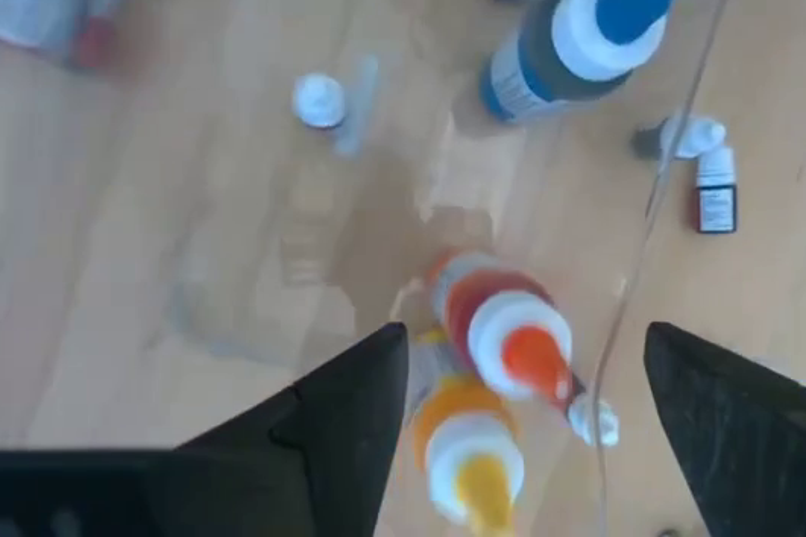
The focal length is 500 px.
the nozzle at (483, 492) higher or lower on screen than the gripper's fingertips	lower
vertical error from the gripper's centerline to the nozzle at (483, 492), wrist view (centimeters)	5 down
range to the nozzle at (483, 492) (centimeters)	13
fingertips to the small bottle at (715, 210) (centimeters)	17
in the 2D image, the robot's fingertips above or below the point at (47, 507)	above
